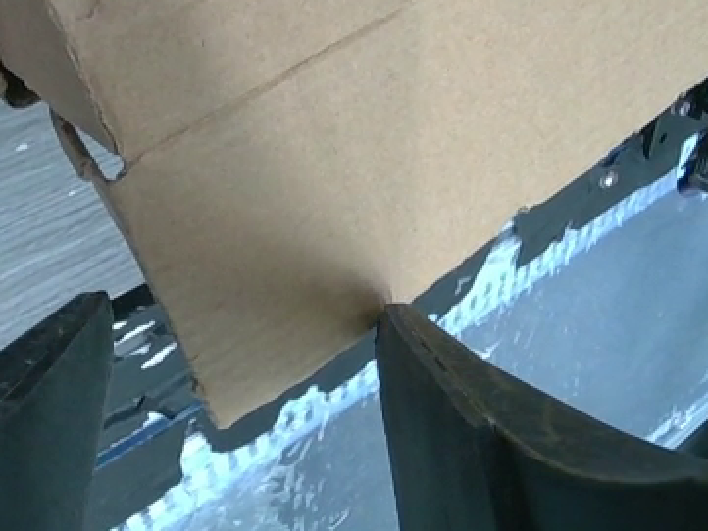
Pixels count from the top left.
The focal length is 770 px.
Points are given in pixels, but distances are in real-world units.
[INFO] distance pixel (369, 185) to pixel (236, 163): 2.9 cm
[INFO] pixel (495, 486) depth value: 8.1 cm
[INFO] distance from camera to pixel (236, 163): 11.8 cm
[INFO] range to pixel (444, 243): 15.8 cm
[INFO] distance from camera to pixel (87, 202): 22.7 cm
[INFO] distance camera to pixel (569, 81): 16.3 cm
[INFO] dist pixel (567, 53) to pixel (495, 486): 10.6 cm
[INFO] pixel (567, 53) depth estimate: 15.9 cm
